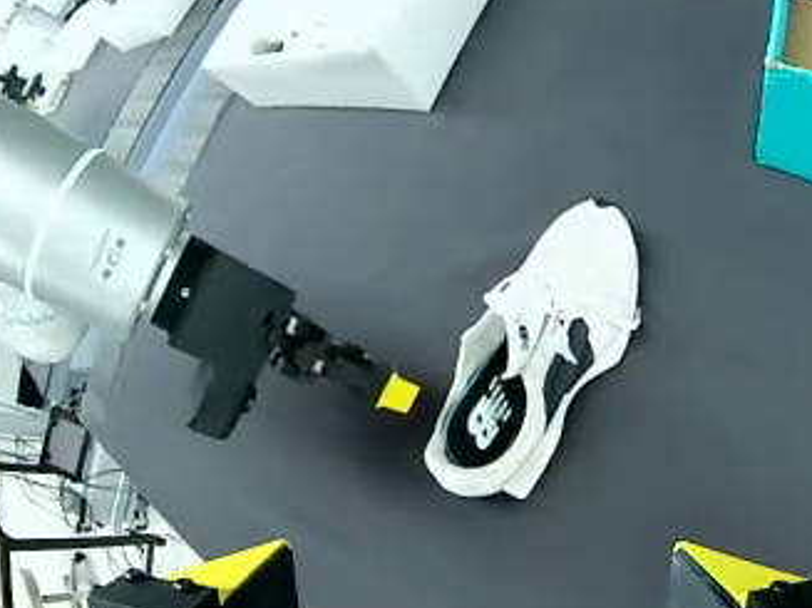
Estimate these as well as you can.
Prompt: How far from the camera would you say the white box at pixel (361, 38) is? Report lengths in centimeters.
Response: Approximately 48.4 cm.

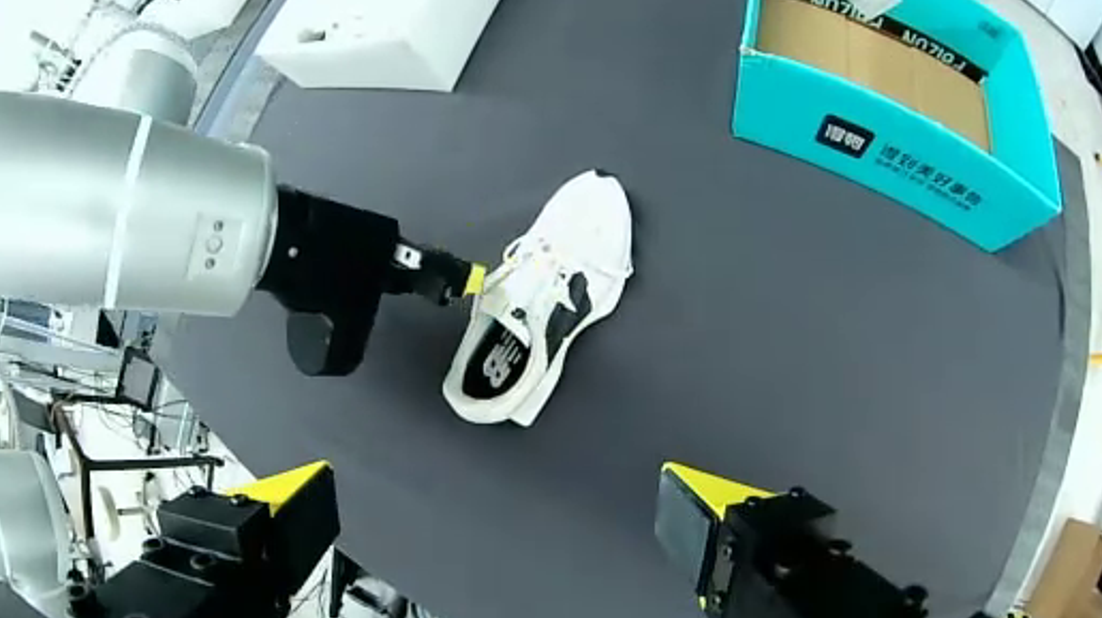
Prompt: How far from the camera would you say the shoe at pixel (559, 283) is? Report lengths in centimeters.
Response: Approximately 41.8 cm.

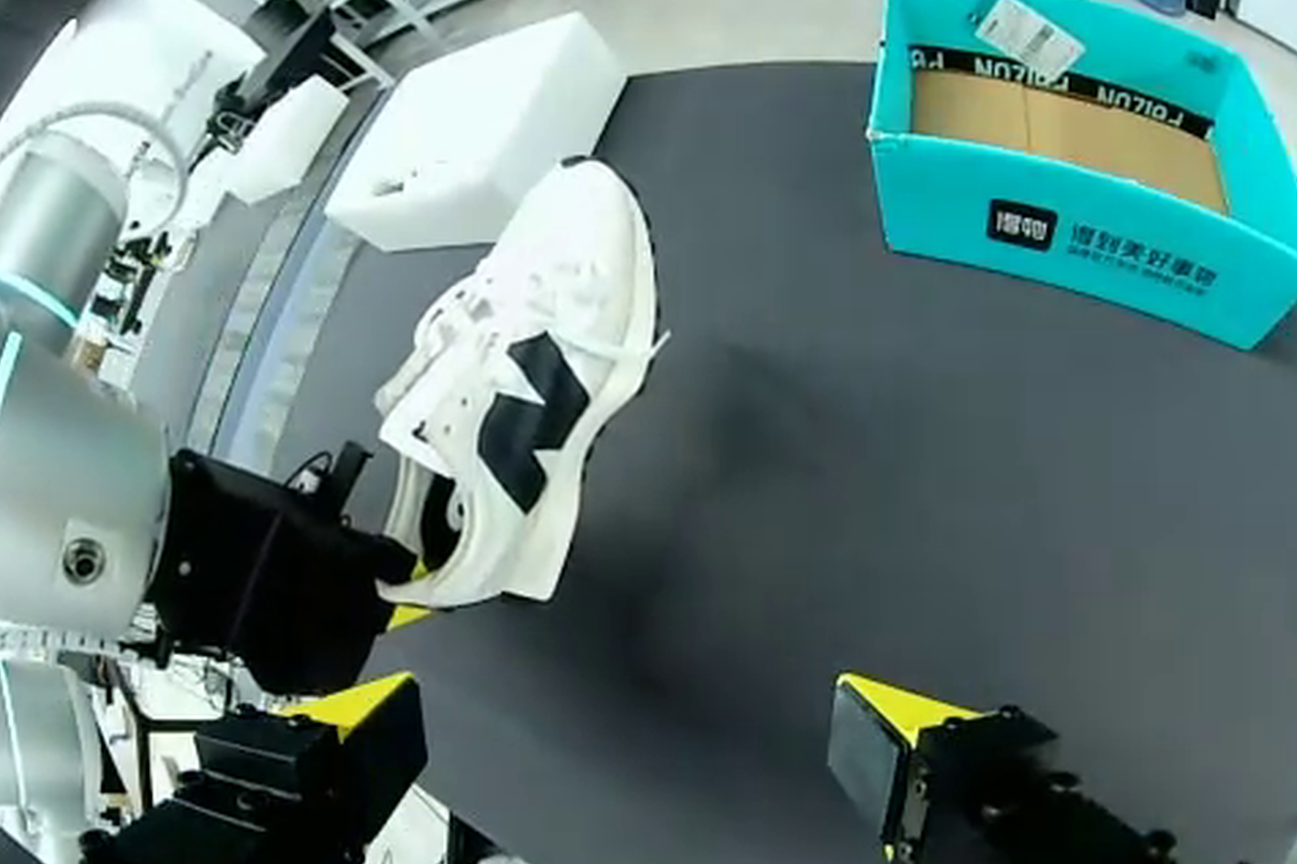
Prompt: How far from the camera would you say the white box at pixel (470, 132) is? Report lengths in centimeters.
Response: Approximately 59.2 cm.

